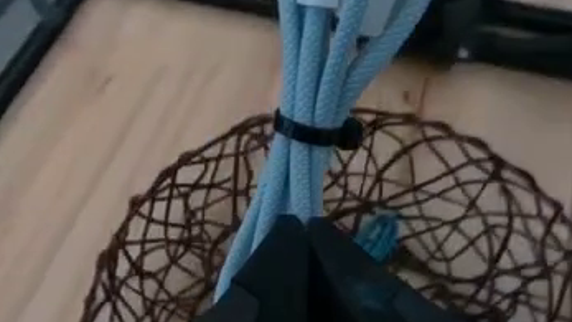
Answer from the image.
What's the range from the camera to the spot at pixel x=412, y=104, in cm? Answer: 51 centimetres
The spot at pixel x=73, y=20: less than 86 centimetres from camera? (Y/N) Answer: Y
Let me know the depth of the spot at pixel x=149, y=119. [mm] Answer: 513 millimetres
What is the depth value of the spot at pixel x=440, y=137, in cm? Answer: 48 centimetres
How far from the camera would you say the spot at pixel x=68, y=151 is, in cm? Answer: 50 centimetres
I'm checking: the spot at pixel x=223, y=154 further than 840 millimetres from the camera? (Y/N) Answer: N
